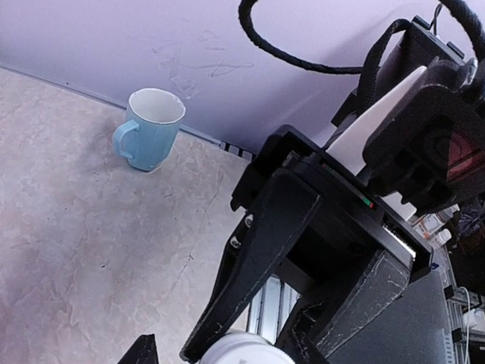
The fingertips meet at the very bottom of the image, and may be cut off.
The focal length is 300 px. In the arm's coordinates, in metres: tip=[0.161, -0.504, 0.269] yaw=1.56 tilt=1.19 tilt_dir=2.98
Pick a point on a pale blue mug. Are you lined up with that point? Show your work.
Pale blue mug: pixel (143, 140)
Where the gripper would land if lowered vertically: (221, 347)
Error right in the image ≈ -0.042 m
Error up in the image ≈ 0.303 m
Image right, in the arm's axes = (cos(yaw), sin(yaw)) = (cos(1.56), sin(1.56)) = (0.011, 1.000)
Image up, in the arm's axes = (-sin(yaw), cos(yaw)) = (-1.000, 0.011)
Move = error right · image right + error up · image up = -0.042 · (0.011, 1.000) + 0.303 · (-1.000, 0.011) = (-0.303, -0.039) m
Goal = tip + move = (0.161, -0.504) + (-0.303, -0.039) = (-0.142, -0.543) m
Distance to move = √((-0.303)² + (-0.039)²) = 0.305 m
Lined up (within 0.02 m)? 0.305 ≥ 0.02, so no
